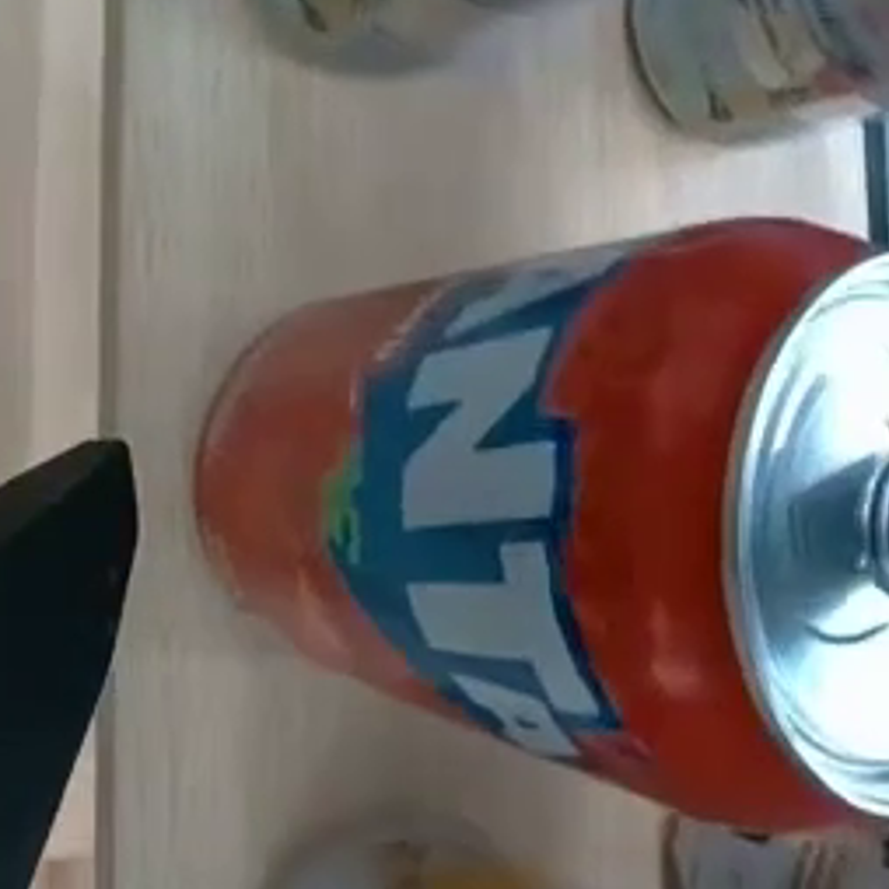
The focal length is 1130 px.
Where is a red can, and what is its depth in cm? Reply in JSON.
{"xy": [684, 544], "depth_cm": 10.1}
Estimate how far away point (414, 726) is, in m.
0.21
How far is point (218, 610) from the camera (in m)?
0.19
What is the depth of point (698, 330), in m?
0.11
